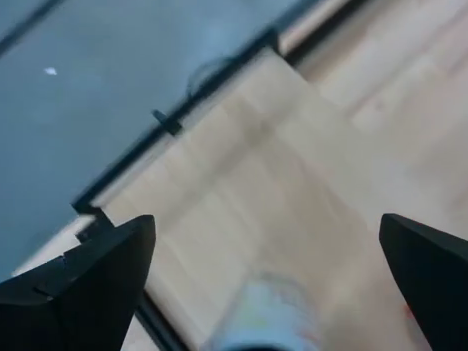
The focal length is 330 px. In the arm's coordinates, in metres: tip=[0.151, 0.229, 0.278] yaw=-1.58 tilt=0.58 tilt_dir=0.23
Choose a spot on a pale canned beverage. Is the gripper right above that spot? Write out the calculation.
Pale canned beverage: pixel (269, 322)
Where the gripper would land: (284, 237)
Offset right in the picture ≈ -0.002 m
Offset up in the picture ≈ -0.032 m
Picture right, in the arm's axes = (cos(yaw), sin(yaw)) = (cos(-1.58), sin(-1.58)) = (-0.009, -1.000)
Picture up, in the arm's axes = (-sin(yaw), cos(yaw)) = (1.000, -0.009)
Move = offset right * picture right + offset up * picture up = -0.002 * (-0.009, -1.000) + (-0.032) * (1.000, -0.009) = (-0.032, 0.002) m
Target = tip + move = (0.151, 0.229) + (-0.032, 0.002) = (0.119, 0.231) m
Distance to move = sqrt((-0.032)^2 + 0.002^2) = 0.032 m
Lined up (within 0.02 m)? 0.032 >= 0.02, so no
